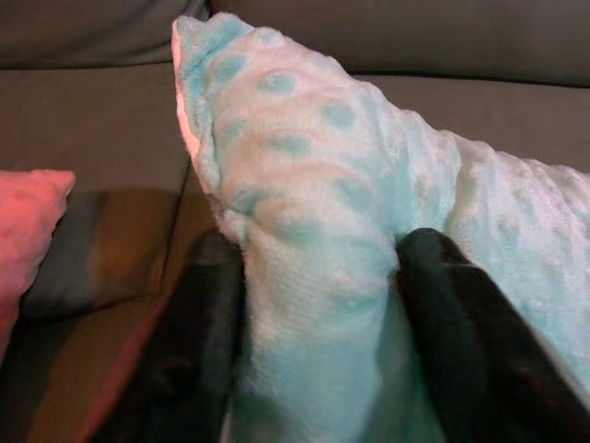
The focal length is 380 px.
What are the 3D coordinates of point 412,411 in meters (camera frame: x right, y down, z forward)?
(0.022, 0.037, 0.074)

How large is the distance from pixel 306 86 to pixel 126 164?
0.986 feet

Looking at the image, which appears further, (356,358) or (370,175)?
(370,175)

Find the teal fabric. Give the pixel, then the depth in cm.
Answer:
[304,222], 7.2 cm

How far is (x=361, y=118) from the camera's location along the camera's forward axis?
10.2 cm

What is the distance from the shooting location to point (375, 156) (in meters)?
0.099

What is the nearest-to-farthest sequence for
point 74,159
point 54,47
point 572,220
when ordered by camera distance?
point 572,220
point 74,159
point 54,47

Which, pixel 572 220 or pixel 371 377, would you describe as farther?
pixel 572 220

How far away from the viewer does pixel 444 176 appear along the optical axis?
12.2cm

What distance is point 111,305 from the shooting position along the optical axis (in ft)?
0.995

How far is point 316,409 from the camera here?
0.064 metres

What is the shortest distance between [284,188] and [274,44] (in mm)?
68

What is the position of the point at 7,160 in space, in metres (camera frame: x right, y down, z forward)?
(-0.267, -0.057, 0.342)

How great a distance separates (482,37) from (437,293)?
414 millimetres

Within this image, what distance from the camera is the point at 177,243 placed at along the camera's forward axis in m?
0.328

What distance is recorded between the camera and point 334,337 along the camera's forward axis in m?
0.066

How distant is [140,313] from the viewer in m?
0.297

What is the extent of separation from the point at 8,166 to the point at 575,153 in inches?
21.00
